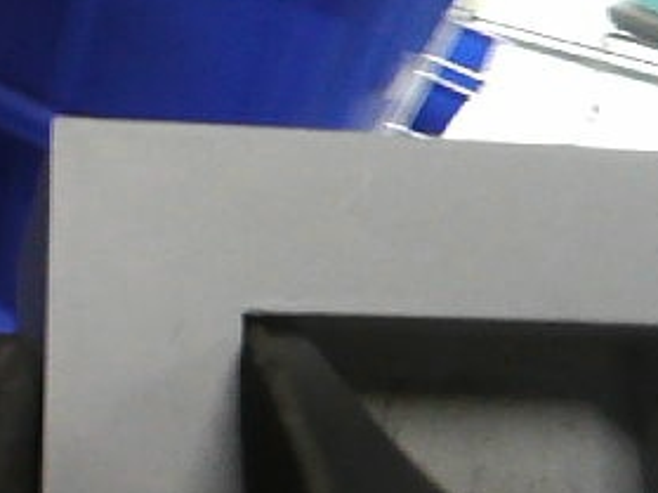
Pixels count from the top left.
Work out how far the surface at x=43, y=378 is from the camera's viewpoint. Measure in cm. 11.5 centimeters
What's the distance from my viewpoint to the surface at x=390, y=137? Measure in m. 0.135 meters
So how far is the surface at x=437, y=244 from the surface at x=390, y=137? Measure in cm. 1.3 centimeters
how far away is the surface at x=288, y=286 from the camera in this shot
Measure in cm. 12.7 centimeters
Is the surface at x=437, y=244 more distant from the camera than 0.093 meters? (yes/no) yes
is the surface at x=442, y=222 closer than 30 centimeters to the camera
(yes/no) yes
